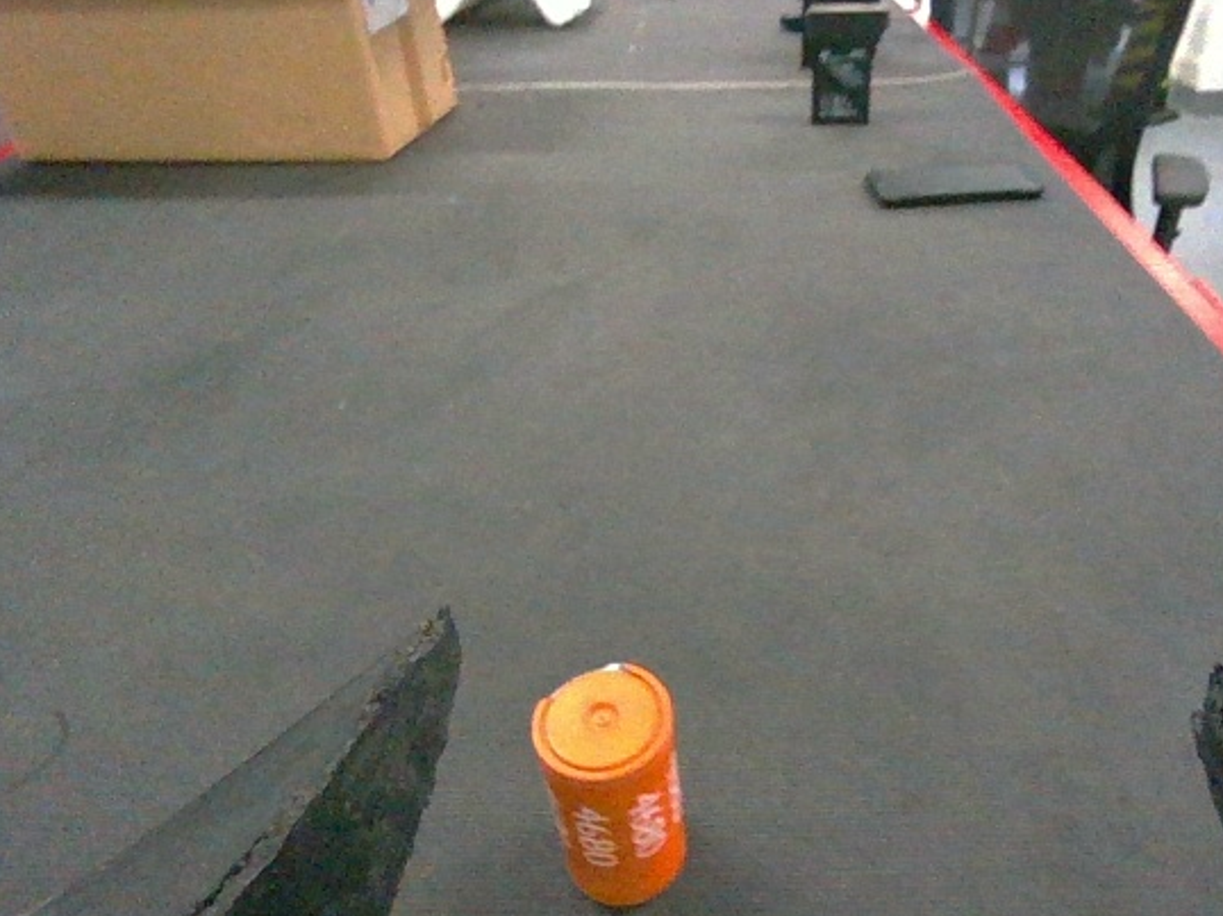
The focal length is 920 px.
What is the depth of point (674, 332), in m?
0.700
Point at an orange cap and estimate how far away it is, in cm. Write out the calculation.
Pixel: (612, 785)
Edges: (554, 804), (676, 770)
Span in pixels = √((676 − 554)² + (804 − 770)²) = 127 px
Real span ≈ 4.0 cm
Depth = focal length × real span / span in pixels = 920 × 4.0 / 127 = 29.0 cm
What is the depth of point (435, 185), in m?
0.995
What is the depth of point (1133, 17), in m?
1.662
